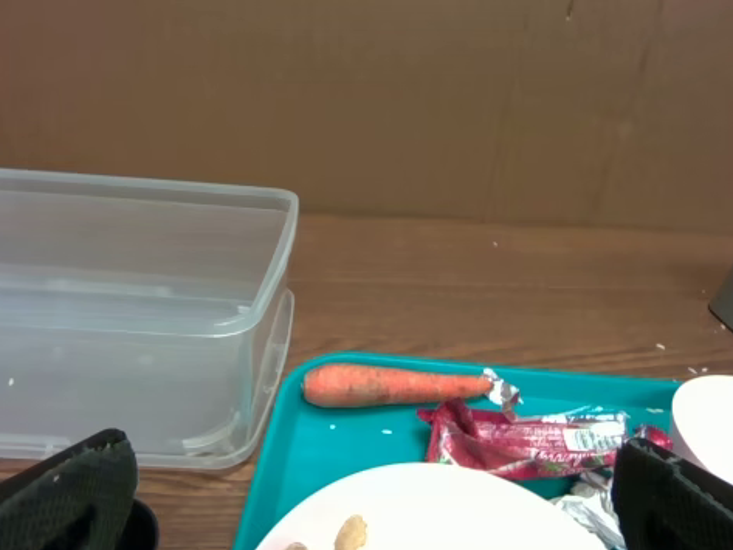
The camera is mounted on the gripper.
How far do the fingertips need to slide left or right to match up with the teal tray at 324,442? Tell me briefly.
Approximately 3.1 cm to the left.
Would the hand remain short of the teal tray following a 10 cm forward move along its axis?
Yep.
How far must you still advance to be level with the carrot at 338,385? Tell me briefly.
About 18.8 cm, forward only.
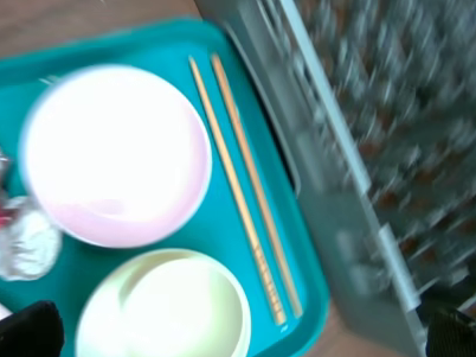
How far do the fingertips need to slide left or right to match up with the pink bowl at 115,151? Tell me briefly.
Approximately 9.4 cm to the left.
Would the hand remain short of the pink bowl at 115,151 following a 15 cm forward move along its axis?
Yep.
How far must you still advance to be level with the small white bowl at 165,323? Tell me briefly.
About 13.2 cm, forward only.
